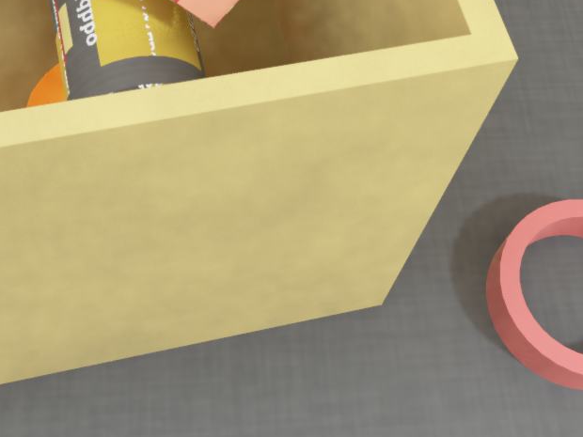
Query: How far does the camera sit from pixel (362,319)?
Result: 44.5 centimetres
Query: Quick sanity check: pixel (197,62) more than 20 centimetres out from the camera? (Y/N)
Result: Y
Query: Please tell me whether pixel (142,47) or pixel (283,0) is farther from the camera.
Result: Pixel (283,0)
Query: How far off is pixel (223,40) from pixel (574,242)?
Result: 23.0 centimetres
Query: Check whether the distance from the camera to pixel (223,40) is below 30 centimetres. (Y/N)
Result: N
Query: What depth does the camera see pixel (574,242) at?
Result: 47.4 centimetres
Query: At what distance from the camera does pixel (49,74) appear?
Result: 41.0 centimetres
